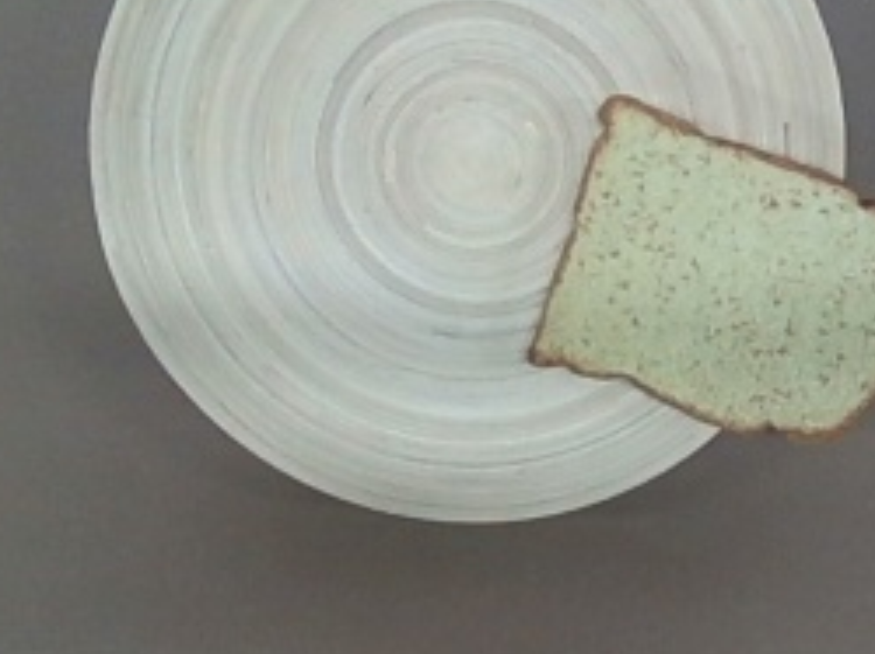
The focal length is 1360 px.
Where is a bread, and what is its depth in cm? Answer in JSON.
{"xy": [729, 281], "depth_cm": 54.7}
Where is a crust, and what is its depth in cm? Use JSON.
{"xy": [621, 99], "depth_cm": 55.7}
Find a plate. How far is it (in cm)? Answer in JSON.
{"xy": [372, 36], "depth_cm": 55.8}
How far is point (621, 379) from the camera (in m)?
0.567
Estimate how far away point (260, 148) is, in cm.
56.4
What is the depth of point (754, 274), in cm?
54.4
